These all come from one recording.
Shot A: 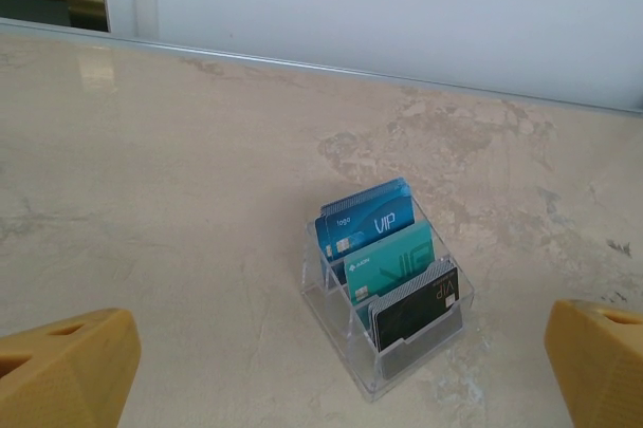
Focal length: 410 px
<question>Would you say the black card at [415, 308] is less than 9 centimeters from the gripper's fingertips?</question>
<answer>No.</answer>
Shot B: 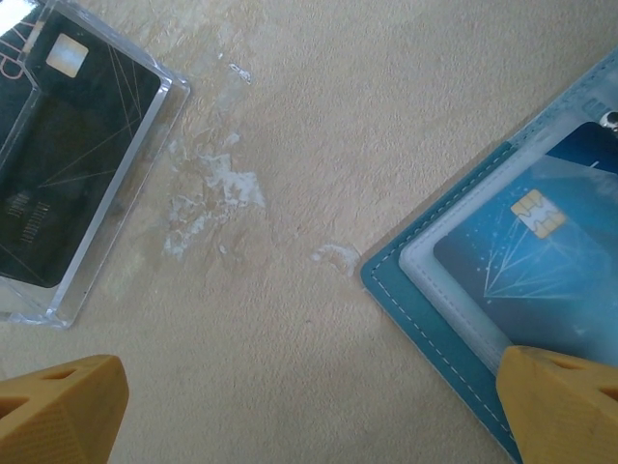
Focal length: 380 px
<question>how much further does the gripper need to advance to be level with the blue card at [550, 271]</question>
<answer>Approx. 1.1 centimeters.</answer>
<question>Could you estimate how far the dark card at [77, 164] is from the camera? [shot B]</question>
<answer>Approx. 12.8 centimeters.</answer>
